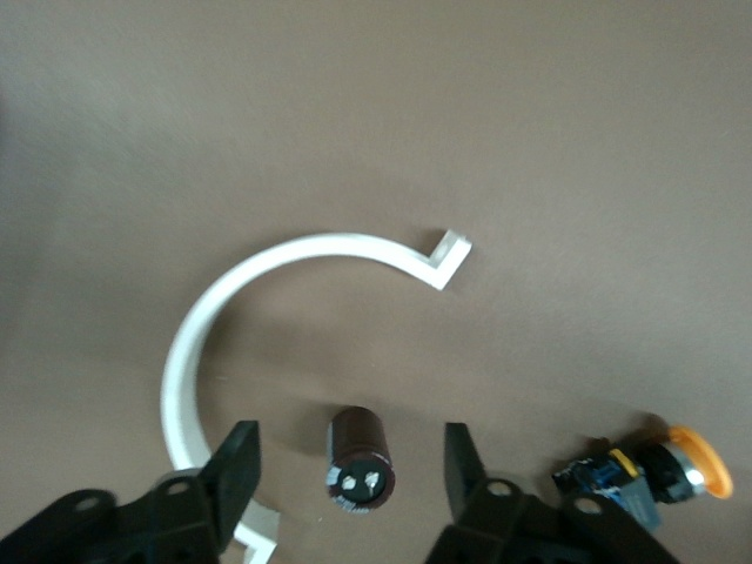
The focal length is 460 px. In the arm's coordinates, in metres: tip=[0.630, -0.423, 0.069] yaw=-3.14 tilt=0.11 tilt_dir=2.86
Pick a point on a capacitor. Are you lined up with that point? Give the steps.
Capacitor: pixel (360, 458)
Spot straight below the gripper: (344, 392)
Gap right in the picture ~ 0.004 m
Gap up in the picture ~ -0.014 m
Picture right, in the arm's axes = (cos(yaw), sin(yaw)) = (cos(-3.14), sin(-3.14)) = (-1.000, -0.002)
Picture up, in the arm's axes = (-sin(yaw), cos(yaw)) = (0.002, -1.000)
Move = gap right * picture right + gap up * picture up = 0.004 * (-1.000, -0.002) + (-0.014) * (0.002, -1.000) = (-0.004, 0.014) m
Target = tip + move = (0.630, -0.423) + (-0.004, 0.014) = (0.626, -0.409) m
Distance to move = sqrt((-0.004)**2 + 0.014**2) = 0.015 m
Lined up (within 0.02 m)? 0.015 < 0.02, so yes
